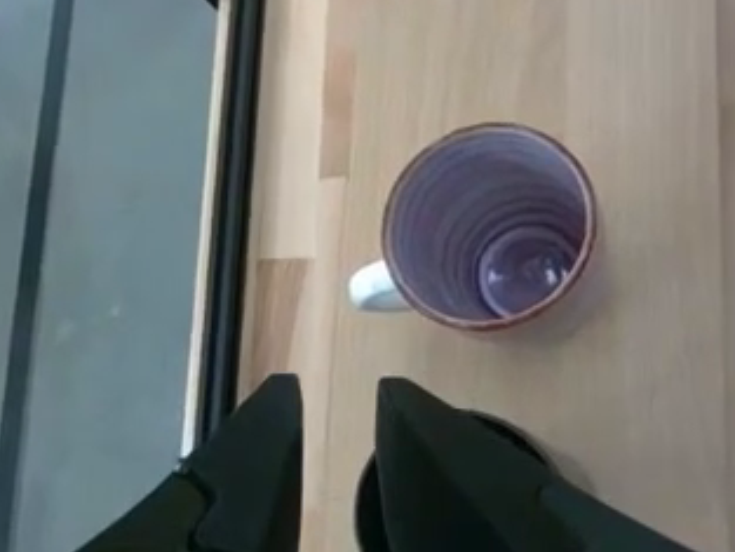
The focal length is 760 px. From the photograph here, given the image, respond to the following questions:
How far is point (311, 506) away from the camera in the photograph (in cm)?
44.8

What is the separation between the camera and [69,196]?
179.6 centimetres

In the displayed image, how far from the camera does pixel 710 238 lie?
390 mm

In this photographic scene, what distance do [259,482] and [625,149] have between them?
1.245 ft

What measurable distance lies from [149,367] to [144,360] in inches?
0.79

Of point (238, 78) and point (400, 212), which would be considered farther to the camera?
point (238, 78)

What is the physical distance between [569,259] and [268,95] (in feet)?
0.87

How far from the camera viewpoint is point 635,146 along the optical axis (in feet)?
1.35

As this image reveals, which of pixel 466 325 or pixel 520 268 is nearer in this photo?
pixel 466 325

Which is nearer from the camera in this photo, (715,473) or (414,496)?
(414,496)

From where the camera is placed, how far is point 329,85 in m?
0.54

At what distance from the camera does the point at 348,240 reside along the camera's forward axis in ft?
1.62

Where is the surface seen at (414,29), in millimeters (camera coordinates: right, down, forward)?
(27, -152, 475)

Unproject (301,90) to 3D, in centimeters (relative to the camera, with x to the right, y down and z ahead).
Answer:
(-4.9, -13.5, 55.1)

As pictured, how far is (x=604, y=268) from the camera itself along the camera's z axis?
402 mm

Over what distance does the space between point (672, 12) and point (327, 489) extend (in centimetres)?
32.2

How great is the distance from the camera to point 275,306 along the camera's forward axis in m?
0.52
